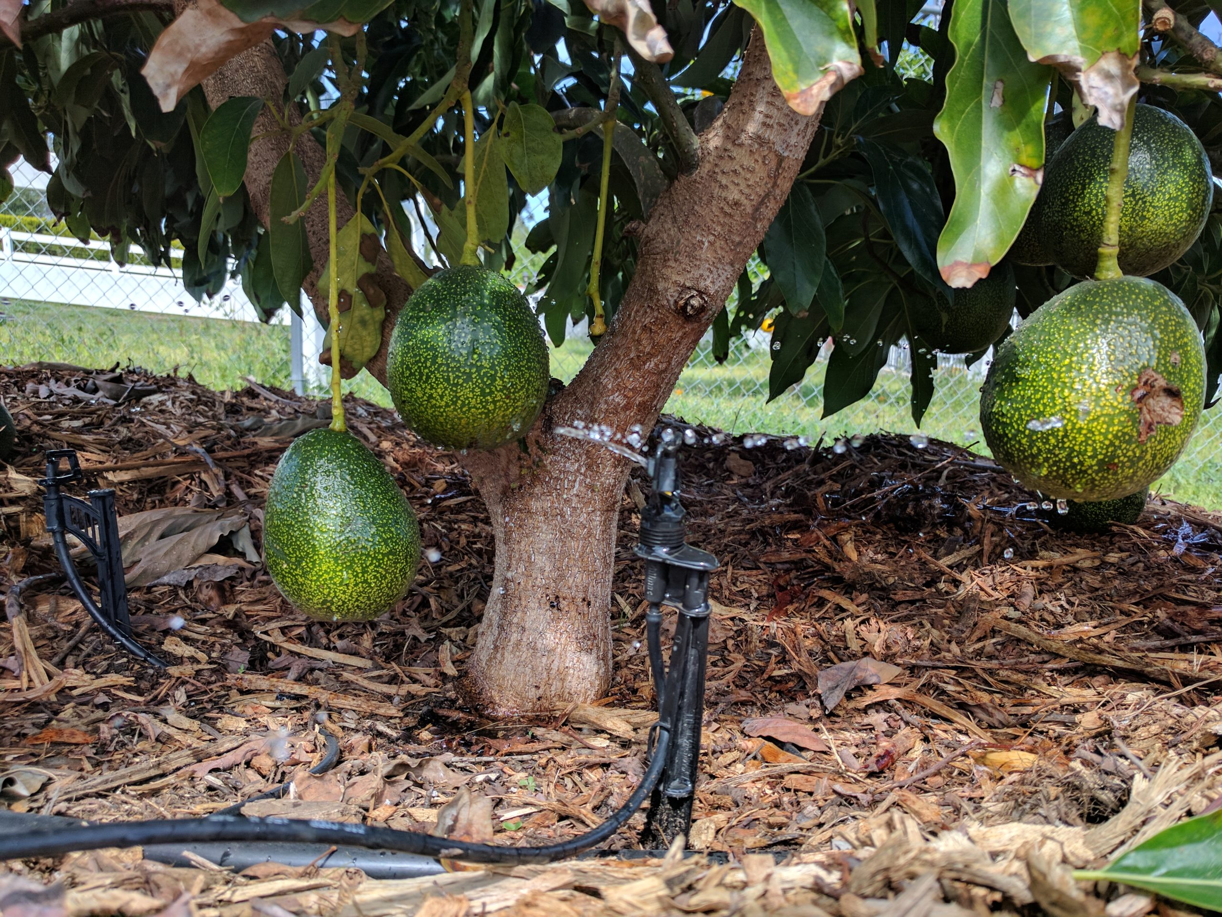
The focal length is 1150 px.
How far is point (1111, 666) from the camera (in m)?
0.85
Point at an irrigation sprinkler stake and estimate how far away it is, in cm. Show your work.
Pixel: (690, 637)
Edges: (668, 428), (679, 832)
Apparent span = sqrt((679 - 668)**2 + (832 - 428)**2) = 404 px
Physical span ~ 20.1 cm
Depth = focal length * physical span / apparent span = 1150 * 20.1 / 404 = 57.2 cm
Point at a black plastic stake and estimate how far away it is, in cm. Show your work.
Pixel: (99, 547)
Edges: (53, 449), (151, 664)
Apparent span = sqrt((151 - 53)**2 + (664 - 449)**2) = 236 px
Physical span ~ 17.5 cm
Depth = focal length * physical span / apparent span = 1150 * 17.5 / 236 = 85.3 cm
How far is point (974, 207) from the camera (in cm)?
54.9
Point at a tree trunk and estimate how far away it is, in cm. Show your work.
Pixel: (612, 387)
Edges: (500, 714), (754, 34)
Apparent span = sqrt((754 - 500)**2 + (714 - 34)**2) = 726 px
Physical span ~ 50.7 cm
Depth = focal length * physical span / apparent span = 1150 * 50.7 / 726 = 80.3 cm
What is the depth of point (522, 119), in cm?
74.9
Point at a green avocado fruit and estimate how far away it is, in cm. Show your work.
Pixel: (1095, 390)
Edges: (1012, 474), (1183, 304)
Apparent span = sqrt((1183 - 1012)**2 + (474 - 304)**2) = 241 px
Physical span ~ 12.0 cm
Depth = focal length * physical span / apparent span = 1150 * 12.0 / 241 = 57.3 cm
